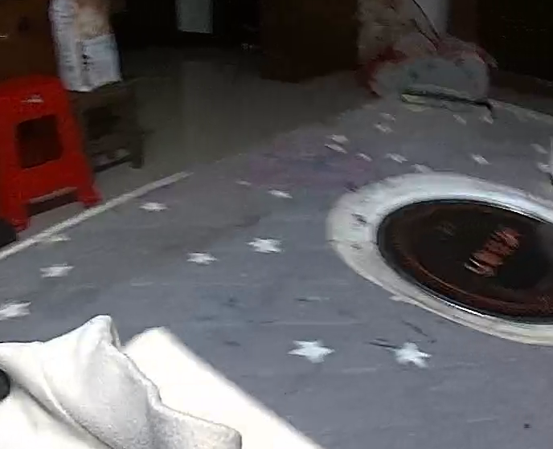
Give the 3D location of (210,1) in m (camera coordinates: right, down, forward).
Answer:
(-0.512, -1.933, 4.854)

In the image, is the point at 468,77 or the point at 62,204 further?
the point at 468,77

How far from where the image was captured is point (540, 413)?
0.350 meters

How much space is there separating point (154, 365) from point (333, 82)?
3.855 meters

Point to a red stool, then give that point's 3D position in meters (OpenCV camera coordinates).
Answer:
(38, 148), at (-0.855, -0.303, 2.059)

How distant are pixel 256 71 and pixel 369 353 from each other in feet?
13.506

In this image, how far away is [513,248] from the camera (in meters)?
0.563

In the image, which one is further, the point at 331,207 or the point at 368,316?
the point at 331,207

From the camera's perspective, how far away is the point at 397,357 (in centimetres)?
39.7

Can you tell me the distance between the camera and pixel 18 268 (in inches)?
19.66

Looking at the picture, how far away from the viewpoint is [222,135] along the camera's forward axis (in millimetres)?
2984

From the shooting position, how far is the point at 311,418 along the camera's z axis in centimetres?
34.2

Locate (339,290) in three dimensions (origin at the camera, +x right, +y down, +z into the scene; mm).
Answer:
(50, 51, 472)

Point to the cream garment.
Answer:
[64, 437]

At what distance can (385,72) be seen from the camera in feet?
11.666

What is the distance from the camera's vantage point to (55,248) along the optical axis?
0.533 meters

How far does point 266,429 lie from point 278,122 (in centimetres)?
292.5

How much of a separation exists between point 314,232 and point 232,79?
3.720 meters

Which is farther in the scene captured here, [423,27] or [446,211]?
[423,27]
